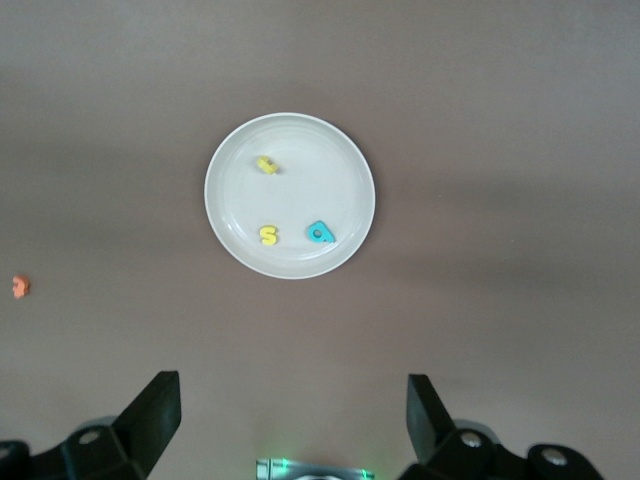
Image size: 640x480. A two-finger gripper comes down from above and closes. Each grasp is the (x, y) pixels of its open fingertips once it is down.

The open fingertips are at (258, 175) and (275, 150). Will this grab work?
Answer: Yes

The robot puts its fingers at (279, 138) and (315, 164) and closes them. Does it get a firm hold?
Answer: No

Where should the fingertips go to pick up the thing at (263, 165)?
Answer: [[260, 174], [276, 152]]

